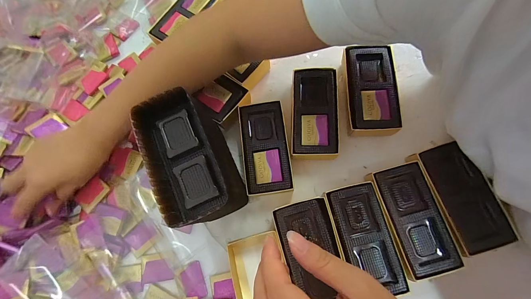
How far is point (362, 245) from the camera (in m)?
0.25
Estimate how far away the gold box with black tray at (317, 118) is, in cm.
30.3
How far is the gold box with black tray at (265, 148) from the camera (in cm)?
29.9
